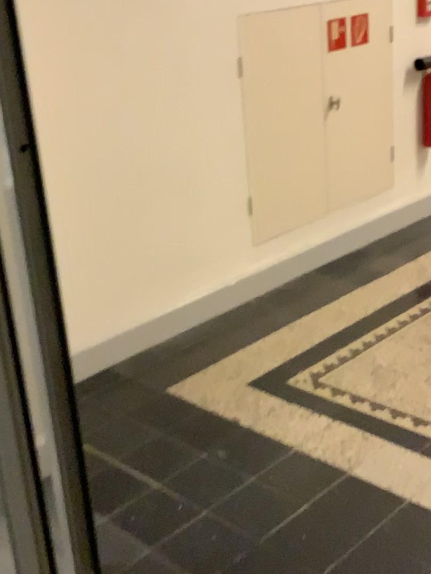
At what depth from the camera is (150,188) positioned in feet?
10.8

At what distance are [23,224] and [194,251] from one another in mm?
1770

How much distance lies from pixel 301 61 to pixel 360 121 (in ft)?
1.90

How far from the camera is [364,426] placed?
2740 mm

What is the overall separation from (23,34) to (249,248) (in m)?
1.44

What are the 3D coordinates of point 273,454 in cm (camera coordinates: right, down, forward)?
(18, 51, 263)

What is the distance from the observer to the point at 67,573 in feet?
6.88

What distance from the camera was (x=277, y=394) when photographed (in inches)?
117

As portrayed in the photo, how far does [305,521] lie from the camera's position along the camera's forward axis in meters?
2.30

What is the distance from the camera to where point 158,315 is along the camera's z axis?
348 cm

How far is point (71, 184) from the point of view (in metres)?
3.00

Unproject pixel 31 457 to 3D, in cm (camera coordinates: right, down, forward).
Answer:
(-42, 39, 196)

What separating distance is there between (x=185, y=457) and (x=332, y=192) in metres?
1.93

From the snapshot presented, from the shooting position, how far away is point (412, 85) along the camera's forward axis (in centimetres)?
447

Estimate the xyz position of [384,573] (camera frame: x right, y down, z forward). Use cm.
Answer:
(41, 69, 210)

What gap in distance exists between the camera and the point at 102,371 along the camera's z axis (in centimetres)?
323
